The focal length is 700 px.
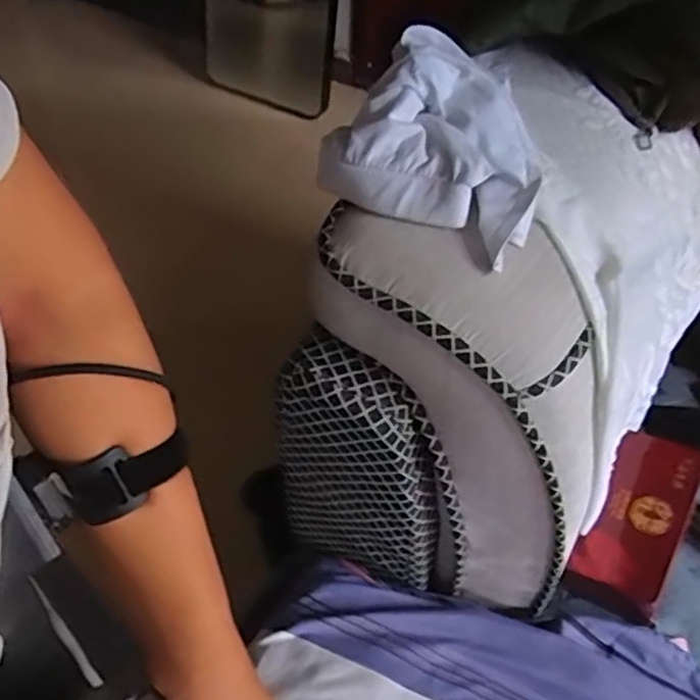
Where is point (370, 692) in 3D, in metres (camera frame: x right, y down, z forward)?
(0.022, 0.362, 0.737)

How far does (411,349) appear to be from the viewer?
597 mm

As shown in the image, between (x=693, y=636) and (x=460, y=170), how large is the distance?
60.4 centimetres

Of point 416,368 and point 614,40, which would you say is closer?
point 416,368

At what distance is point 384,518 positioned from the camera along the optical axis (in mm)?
758

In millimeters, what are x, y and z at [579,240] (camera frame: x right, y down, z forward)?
(208, -99, 633)

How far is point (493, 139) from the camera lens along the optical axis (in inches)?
24.09

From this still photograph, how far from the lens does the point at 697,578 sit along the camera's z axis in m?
0.829

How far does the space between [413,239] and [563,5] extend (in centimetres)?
29.2

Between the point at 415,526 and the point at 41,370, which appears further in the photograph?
the point at 415,526

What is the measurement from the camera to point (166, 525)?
37.2 centimetres

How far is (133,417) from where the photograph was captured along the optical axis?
0.358 metres

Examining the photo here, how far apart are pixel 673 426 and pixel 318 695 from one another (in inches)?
23.40

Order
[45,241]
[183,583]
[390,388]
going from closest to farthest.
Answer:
[45,241], [183,583], [390,388]

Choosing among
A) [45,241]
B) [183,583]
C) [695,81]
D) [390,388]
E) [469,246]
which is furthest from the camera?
[695,81]

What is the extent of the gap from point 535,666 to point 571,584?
0.407ft

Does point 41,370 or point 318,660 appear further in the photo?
point 318,660

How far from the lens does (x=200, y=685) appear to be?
1.248ft

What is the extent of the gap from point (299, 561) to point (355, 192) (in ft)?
1.904

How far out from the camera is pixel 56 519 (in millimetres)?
369

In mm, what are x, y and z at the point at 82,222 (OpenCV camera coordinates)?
(-130, -62, 339)

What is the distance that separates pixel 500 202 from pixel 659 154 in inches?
11.73

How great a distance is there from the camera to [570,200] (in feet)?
2.150
